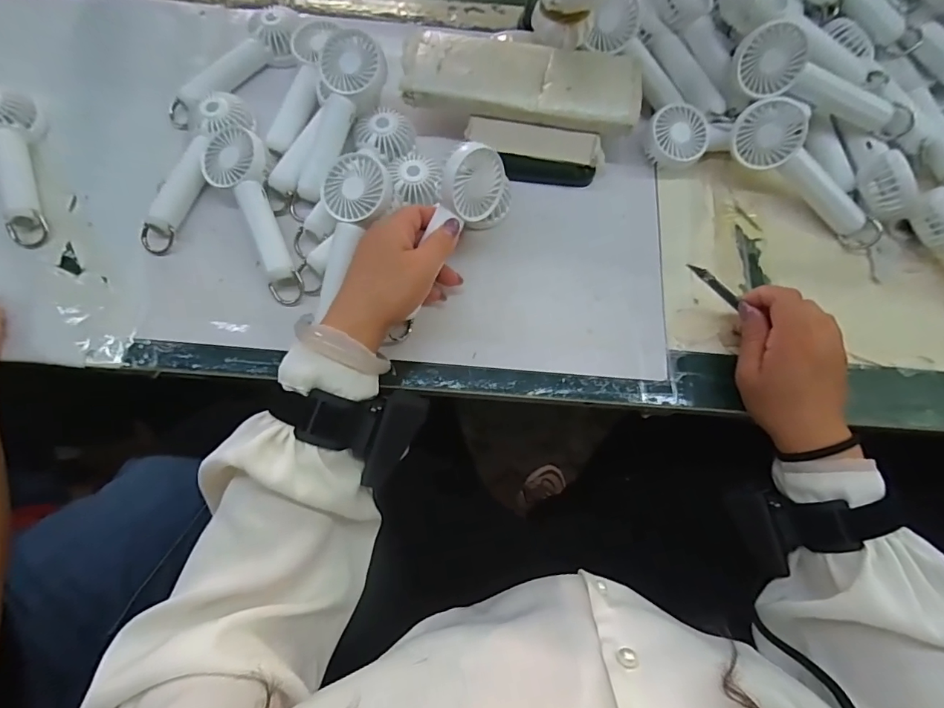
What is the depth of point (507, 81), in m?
0.42
